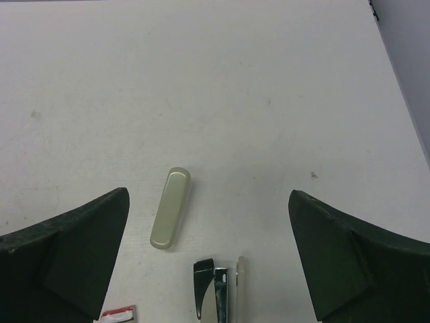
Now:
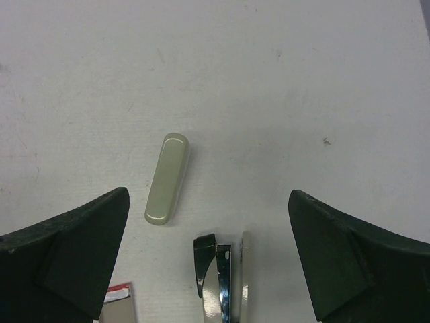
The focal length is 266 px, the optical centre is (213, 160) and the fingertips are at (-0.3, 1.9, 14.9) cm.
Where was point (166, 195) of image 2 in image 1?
[170, 222]
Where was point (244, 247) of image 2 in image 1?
[239, 270]
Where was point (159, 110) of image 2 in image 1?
[165, 148]
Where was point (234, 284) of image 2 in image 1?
[231, 306]
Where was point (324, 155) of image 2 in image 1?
[312, 187]
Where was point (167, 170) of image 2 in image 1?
[171, 200]
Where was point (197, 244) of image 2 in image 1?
[196, 268]
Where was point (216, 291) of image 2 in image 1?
[214, 313]
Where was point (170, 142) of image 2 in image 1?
[174, 175]
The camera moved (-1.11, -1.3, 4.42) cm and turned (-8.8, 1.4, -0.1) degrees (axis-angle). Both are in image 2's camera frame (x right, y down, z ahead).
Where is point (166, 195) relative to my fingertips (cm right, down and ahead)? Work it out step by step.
In image 1: (170, 222)
Lens distortion: small
Without the rotation = (170, 222) rotated by (8.8, -1.4, 0.1) degrees = (164, 180)
Parallax in y = 180 - 195 = -15 px
Pixels from centre = 180 - 160 = 20 px
Depth = (focal length * move down - pixels from centre * move ahead) / parallax = (266 * (-1.3) - 20 * 4.42) / (-15) = (-345.8 - 88.4) / (-15) = -434.2 / (-15) = 28.9 cm
Right of the camera = (x - centre x) * depth / focal length = (166 - 213) * 28.9 / 266 = -5.1 cm
Down from the camera = (y - centre y) * depth / focal length = (195 - 160) * 28.9 / 266 = 3.8 cm
From the fingertips = (right, down, depth) - fingertips = (-5.1, 3.8, 28.9) - (-0.3, 1.9, 14.9) = (-4.8, 1.9, 14.0) cm
Would closing now pinch that exact spot? no
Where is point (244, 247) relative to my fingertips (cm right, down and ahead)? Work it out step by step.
In image 1: (239, 270)
Lens distortion: small
Without the rotation = (239, 270) rotated by (8.8, -1.4, 0.1) degrees = (231, 225)
Parallax in y = 225 - 247 = -22 px
Pixels from centre = 225 - 160 = 65 px
Depth = (focal length * move down - pixels from centre * move ahead) / parallax = (266 * (-1.3) - 65 * 4.42) / (-22) = (-345.8 - 287.3) / (-22) = -633.1 / (-22) = 28.8 cm
Right of the camera = (x - centre x) * depth / focal length = (244 - 213) * 28.8 / 266 = 3.4 cm
Down from the camera = (y - centre y) * depth / focal length = (247 - 160) * 28.8 / 266 = 9.4 cm
From the fingertips = (right, down, depth) - fingertips = (3.4, 9.4, 28.8) - (-0.3, 1.9, 14.9) = (3.7, 7.5, 13.9) cm
Would closing now pinch that exact spot? no
